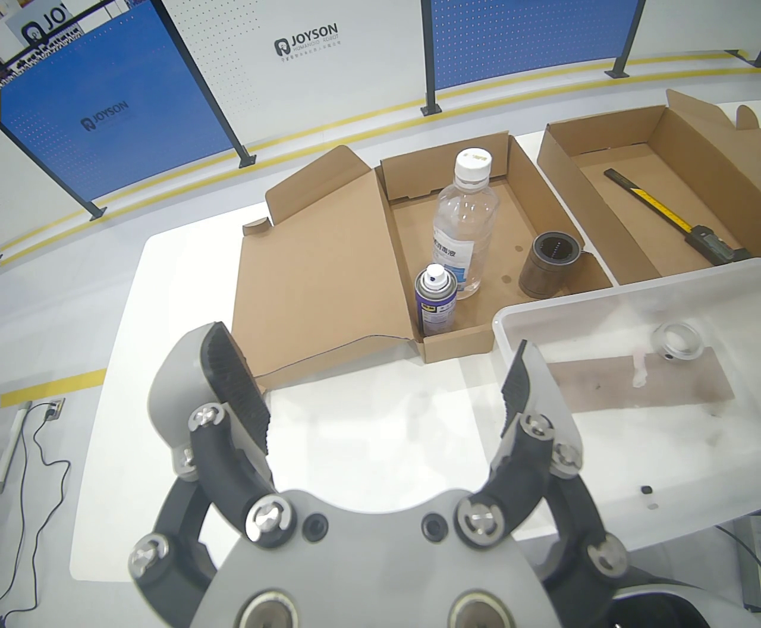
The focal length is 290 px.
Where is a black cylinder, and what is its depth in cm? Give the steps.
Position in the image: (550, 263)
Edge pixels: (527, 256), (572, 275)
Apparent size = √((572 − 527)² + (275 − 256)²) = 49 px
Real size ≈ 5.5 cm
Depth = focal length × real size ÷ apparent size = 290 × 5.5 ÷ 49 = 32.6 cm
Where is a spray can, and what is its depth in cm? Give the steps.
Position in the image: (436, 297)
Edge pixels: (416, 301), (456, 298)
Apparent size = √((456 − 416)² + (301 − 298)²) = 40 px
Real size ≈ 4.1 cm
Depth = focal length × real size ÷ apparent size = 290 × 4.1 ÷ 40 = 29.7 cm
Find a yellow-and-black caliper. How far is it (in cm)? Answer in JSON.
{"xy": [666, 214], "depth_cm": 37.8}
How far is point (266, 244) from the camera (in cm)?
49.0
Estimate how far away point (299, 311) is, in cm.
39.0
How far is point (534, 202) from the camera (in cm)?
40.4
